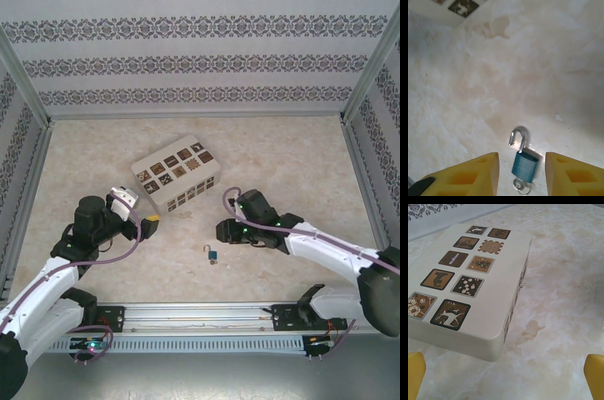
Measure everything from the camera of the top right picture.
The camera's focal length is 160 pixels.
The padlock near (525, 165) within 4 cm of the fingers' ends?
No.
